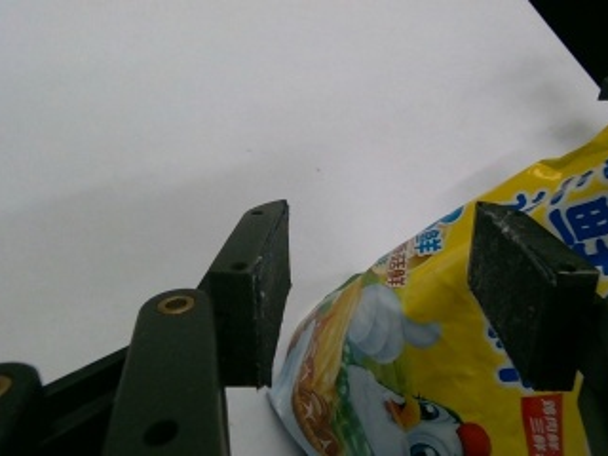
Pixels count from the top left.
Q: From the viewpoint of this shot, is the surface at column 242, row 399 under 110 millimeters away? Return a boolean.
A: false
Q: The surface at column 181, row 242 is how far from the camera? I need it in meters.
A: roughly 0.206 meters
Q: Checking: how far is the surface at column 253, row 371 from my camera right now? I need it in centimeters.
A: roughly 7.9 centimeters
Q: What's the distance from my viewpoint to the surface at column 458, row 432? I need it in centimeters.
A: roughly 11.7 centimeters
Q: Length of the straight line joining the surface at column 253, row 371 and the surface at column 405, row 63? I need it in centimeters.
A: roughly 33.5 centimeters
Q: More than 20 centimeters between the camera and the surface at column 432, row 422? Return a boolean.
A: false
